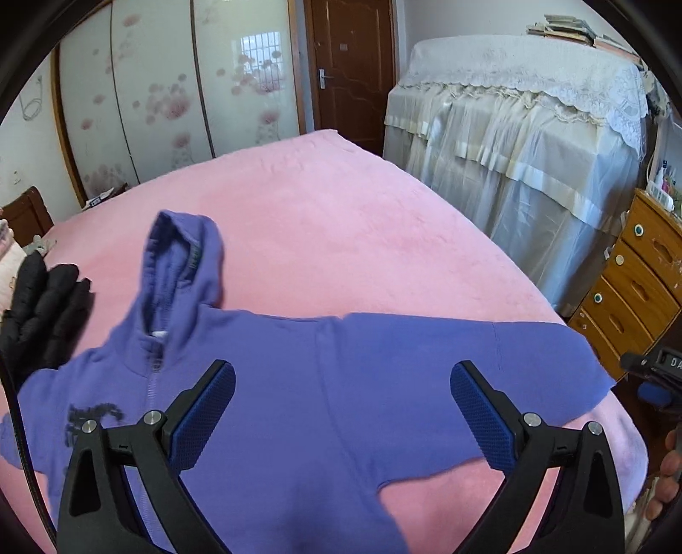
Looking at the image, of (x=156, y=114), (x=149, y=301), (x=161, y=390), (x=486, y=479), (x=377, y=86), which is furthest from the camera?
(x=377, y=86)

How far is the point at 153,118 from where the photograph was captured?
4.110ft

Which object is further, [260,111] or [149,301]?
[260,111]

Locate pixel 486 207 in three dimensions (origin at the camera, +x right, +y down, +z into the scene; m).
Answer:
(0.586, -0.321, 0.899)

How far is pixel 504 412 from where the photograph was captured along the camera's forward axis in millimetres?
67

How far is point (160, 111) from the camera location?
1.240 metres

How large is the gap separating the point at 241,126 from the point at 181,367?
74.78 inches

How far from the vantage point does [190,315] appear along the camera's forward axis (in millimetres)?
315

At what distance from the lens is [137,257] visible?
49.2cm

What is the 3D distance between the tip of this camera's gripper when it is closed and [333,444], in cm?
12.9

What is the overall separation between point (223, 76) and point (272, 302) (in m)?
1.901

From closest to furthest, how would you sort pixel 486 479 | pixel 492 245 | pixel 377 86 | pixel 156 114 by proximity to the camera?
pixel 486 479 < pixel 492 245 < pixel 156 114 < pixel 377 86

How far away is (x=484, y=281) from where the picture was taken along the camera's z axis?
34.8cm

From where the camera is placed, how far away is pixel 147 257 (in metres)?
0.362

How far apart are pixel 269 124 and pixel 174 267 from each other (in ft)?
5.692

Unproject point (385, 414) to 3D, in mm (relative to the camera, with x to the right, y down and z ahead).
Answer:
(42, 118, 222)

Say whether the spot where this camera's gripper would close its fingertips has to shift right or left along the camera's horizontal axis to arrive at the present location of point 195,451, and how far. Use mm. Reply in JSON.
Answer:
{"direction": "left", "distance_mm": 49}

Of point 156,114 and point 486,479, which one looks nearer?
point 486,479

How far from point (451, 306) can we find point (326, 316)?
0.529ft

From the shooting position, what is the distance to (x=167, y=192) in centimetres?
84.1

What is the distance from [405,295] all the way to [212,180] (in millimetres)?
856

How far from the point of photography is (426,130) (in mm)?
1072

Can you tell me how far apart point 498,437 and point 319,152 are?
3.264ft

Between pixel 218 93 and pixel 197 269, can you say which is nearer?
pixel 197 269

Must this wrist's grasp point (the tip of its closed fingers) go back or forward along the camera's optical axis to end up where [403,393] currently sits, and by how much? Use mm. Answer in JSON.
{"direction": "forward", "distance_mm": 105}

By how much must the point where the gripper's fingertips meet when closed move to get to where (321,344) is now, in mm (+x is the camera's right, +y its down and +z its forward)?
(-20, 28, 155)

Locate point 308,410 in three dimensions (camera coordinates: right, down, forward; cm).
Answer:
(-3.1, 11.7, 23.1)
